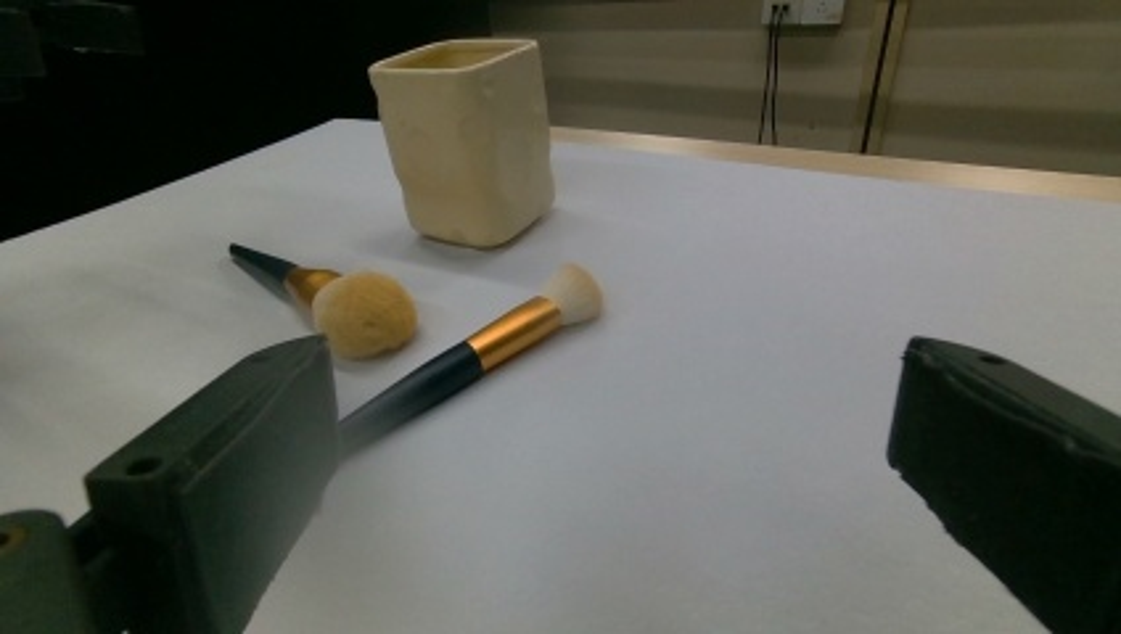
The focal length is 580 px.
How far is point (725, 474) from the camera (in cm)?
19.9
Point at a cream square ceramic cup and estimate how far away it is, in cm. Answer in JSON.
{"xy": [461, 85], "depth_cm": 29.7}
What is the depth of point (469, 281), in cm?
32.9
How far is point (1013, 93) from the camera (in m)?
1.163
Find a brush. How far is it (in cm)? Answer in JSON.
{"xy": [567, 305], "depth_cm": 27.4}
